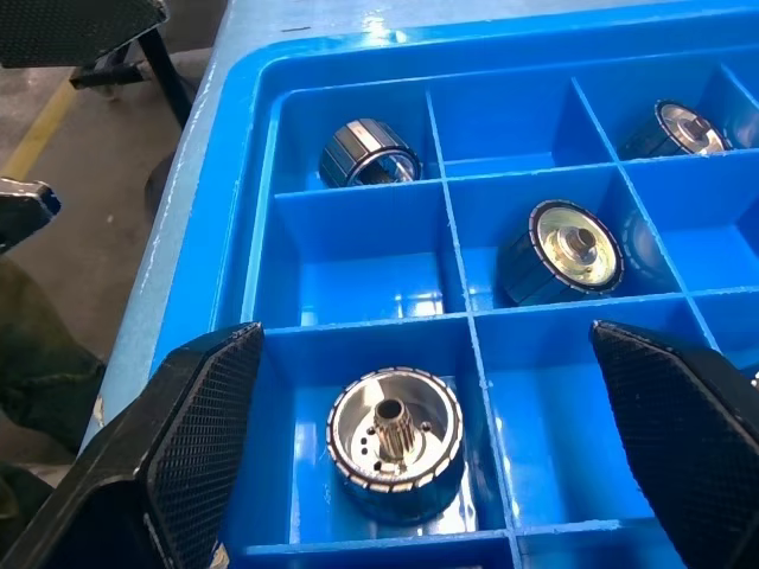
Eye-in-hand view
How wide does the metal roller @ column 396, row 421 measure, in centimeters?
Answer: Somewhere near 3.4 cm.
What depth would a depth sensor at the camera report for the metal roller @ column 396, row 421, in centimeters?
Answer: I'd estimate 11.7 cm.
